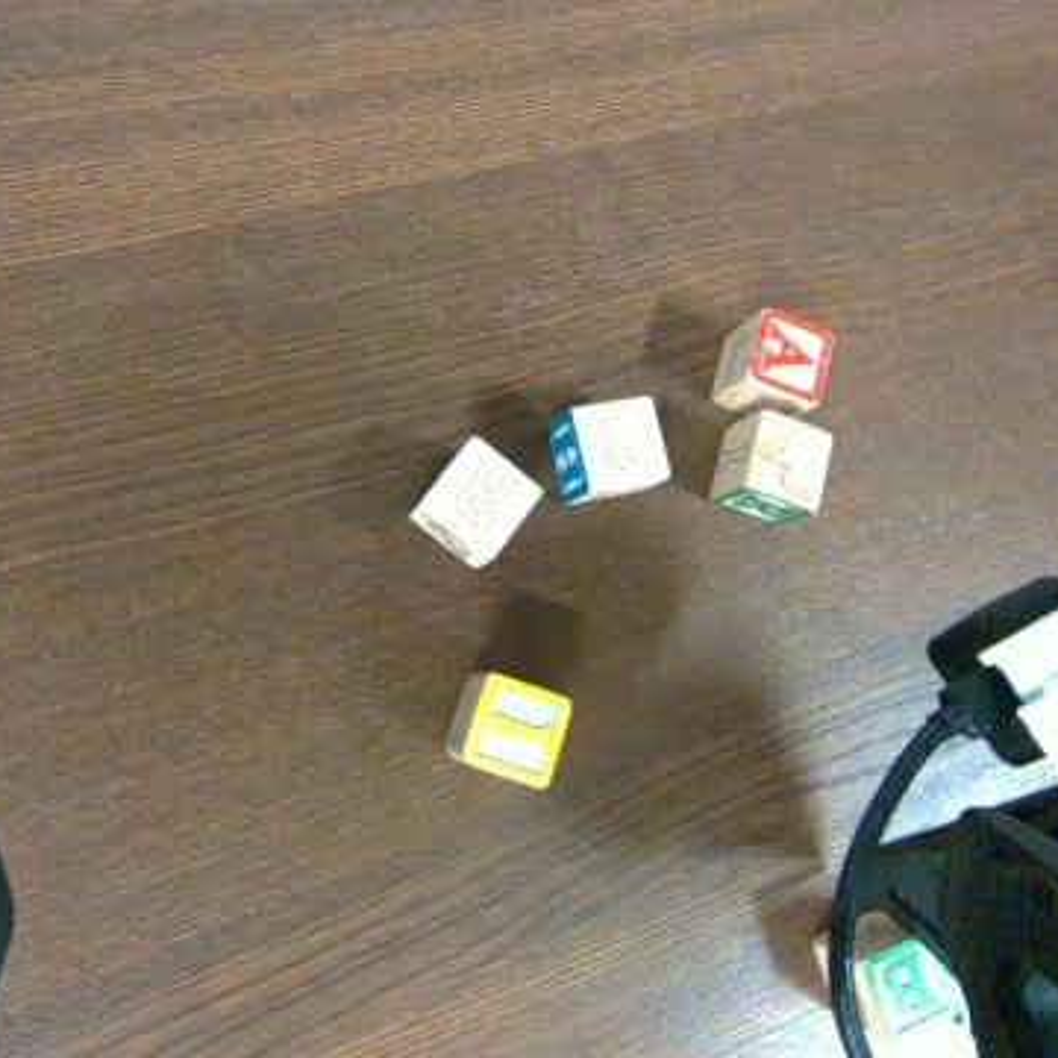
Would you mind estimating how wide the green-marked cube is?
3.9 cm, roughly.
